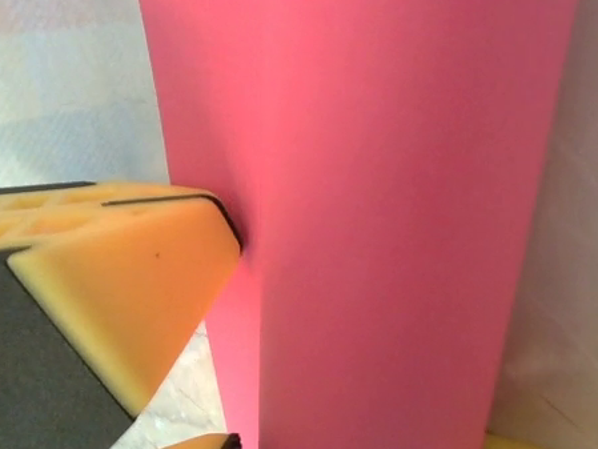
please estimate depth for the spot at pixel <354, 47>
A) 1 cm
B) 3 cm
C) 6 cm
D) 11 cm

C) 6 cm

closer one? the spot at pixel <28, 239> / the spot at pixel <442, 404>
A) the spot at pixel <28, 239>
B) the spot at pixel <442, 404>

B) the spot at pixel <442, 404>

Determine the distance from the spot at pixel <330, 432> to the sheet at <370, 207>.
A) 2 cm
B) 3 cm

B) 3 cm

